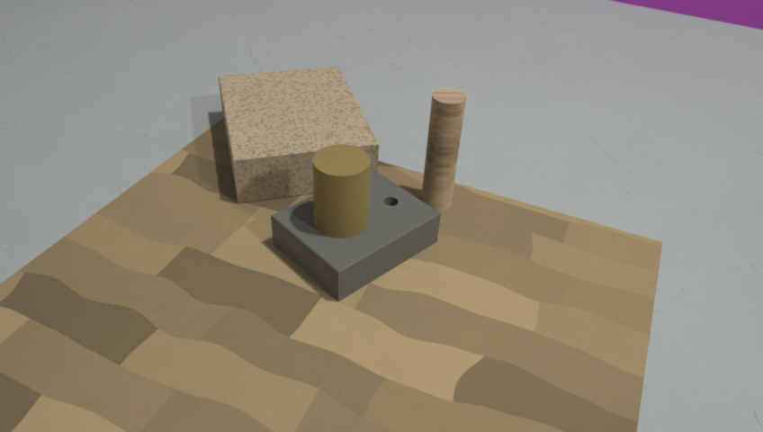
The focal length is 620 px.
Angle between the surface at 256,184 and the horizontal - 90°
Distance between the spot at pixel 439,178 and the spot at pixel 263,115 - 4.9in
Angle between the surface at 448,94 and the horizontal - 0°
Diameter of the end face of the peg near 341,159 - 1.2in
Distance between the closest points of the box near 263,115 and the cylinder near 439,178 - 1.2in
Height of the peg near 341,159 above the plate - 1.6in
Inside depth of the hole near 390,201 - 0.2in
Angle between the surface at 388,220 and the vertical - 90°
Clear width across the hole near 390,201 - 0.3in
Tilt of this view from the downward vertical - 51°
